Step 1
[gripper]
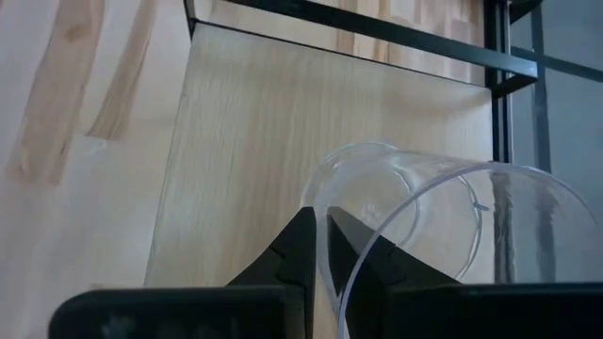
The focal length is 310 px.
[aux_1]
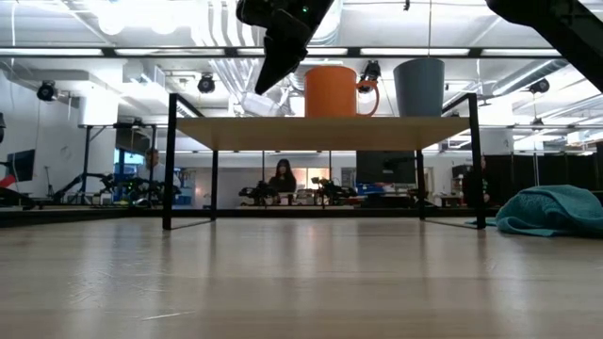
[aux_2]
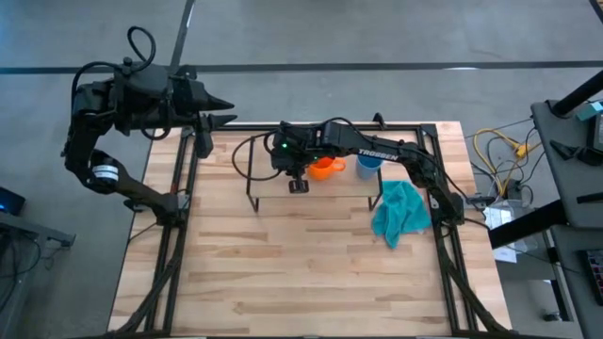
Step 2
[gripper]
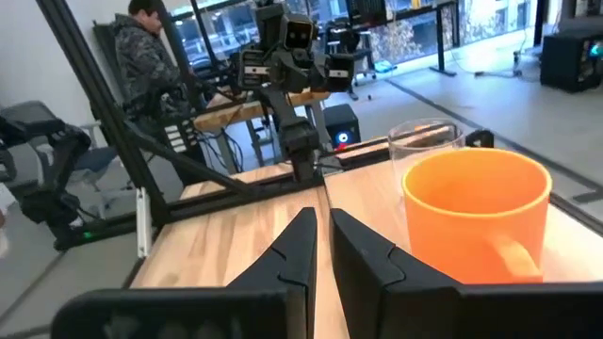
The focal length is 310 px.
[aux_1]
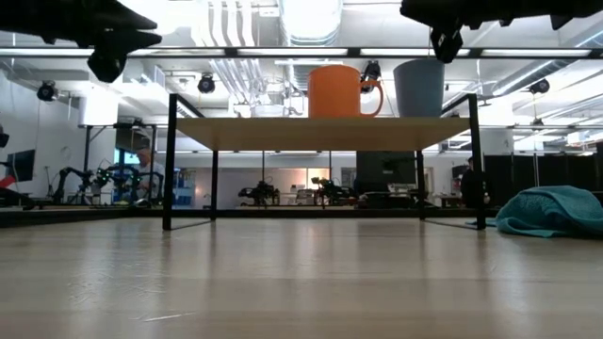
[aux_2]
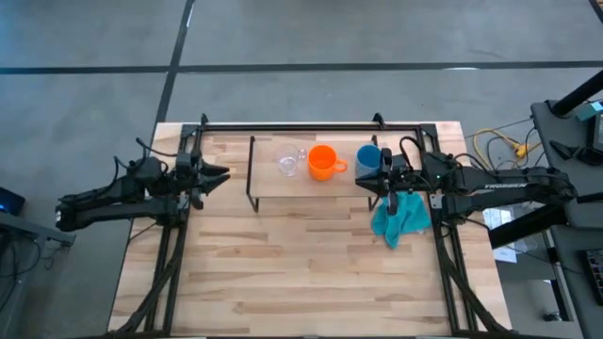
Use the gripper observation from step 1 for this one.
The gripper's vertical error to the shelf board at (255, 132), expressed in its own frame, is 15 mm up.
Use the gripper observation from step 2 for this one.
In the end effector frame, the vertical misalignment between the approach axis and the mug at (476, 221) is 30 mm down.
